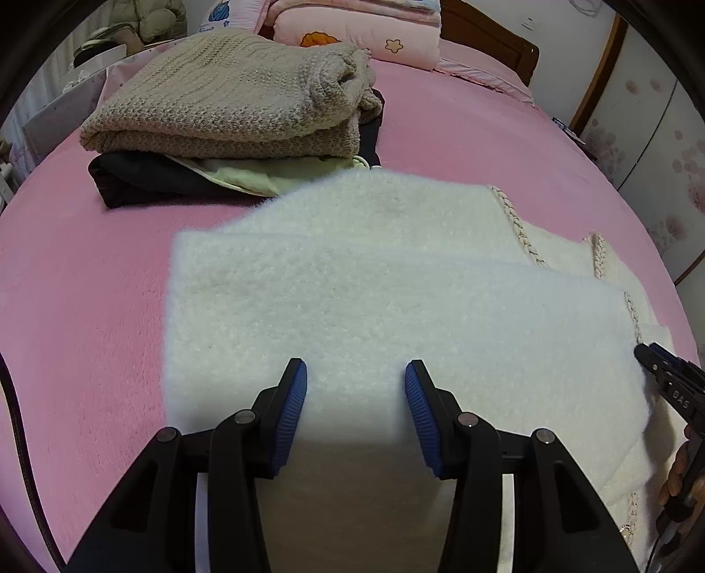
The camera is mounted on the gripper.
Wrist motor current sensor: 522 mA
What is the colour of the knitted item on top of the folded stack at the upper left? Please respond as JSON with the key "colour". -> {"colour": "beige"}
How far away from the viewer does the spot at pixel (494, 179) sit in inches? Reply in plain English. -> The spot at pixel (494, 179) is at a depth of 9.2 in.
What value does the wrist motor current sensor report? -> 522 mA
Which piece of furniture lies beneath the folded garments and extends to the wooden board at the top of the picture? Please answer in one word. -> Bed
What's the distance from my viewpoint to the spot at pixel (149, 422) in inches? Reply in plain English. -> The spot at pixel (149, 422) is at a depth of 3.2 in.
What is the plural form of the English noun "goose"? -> The plural is "geese".
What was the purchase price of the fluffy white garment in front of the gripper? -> The photo cannot show that.
